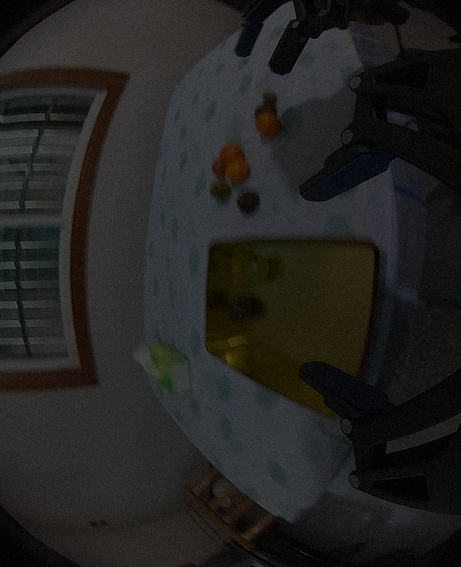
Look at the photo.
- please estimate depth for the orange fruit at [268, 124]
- 25.4 centimetres
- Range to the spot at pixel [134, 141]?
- 73.1 centimetres
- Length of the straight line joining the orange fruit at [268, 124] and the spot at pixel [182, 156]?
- 34.5 centimetres
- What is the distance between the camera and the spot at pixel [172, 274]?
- 53.6 centimetres
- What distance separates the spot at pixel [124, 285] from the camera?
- 85.0 centimetres
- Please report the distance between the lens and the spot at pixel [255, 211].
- 31.7 centimetres
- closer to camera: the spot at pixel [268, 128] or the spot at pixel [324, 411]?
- the spot at pixel [324, 411]
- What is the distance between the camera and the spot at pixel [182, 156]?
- 51.1 centimetres
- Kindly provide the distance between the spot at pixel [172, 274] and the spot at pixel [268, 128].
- 40.5 centimetres
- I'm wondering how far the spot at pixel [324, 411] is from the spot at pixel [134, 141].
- 108.3 centimetres
